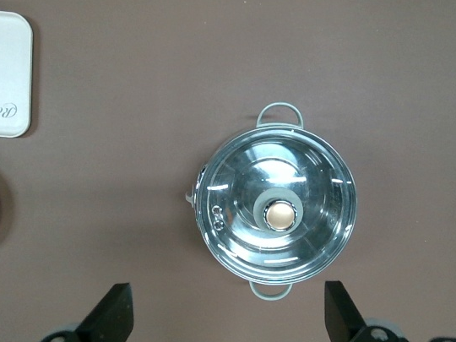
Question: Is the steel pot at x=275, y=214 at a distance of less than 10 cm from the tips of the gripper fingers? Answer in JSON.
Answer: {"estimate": false}

